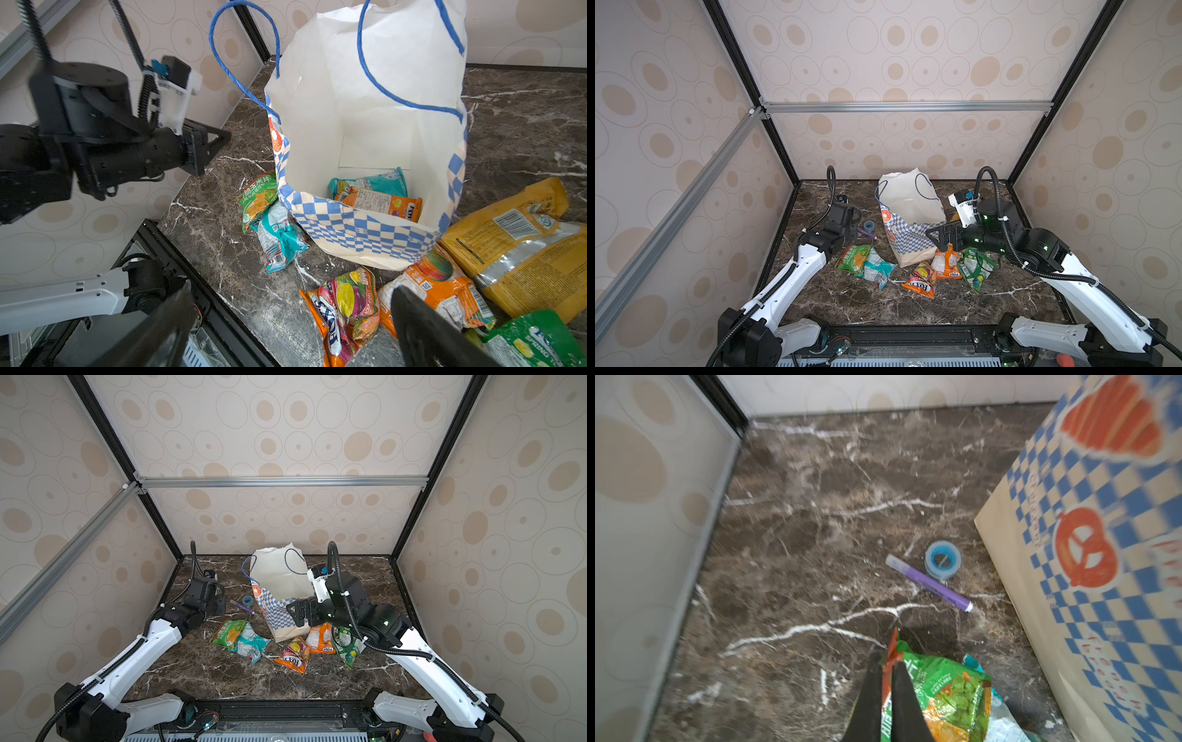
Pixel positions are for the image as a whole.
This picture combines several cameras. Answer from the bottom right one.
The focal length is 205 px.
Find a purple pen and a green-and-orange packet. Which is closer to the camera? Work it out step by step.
Purple pen: pixel (928, 582), depth: about 28.4 cm
Green-and-orange packet: pixel (950, 688), depth: about 20.6 cm
Comparison: 20.6 < 28.4
Closer to the camera: green-and-orange packet
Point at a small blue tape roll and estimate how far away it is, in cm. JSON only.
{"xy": [942, 560], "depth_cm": 30.4}
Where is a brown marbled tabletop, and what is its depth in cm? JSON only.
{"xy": [801, 534], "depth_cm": 33.9}
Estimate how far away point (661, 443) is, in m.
0.333
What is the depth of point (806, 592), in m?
0.306
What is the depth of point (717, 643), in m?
0.292
